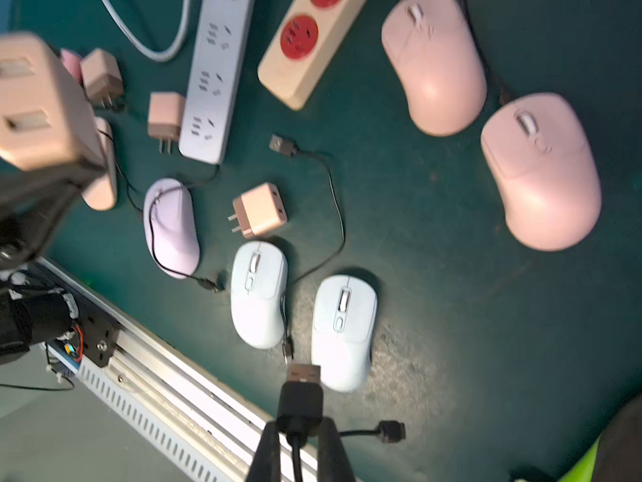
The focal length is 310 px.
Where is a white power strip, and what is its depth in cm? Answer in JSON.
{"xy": [206, 118], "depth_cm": 32.6}
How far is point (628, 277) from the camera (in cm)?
23.9
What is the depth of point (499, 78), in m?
0.261
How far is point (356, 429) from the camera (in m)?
0.325
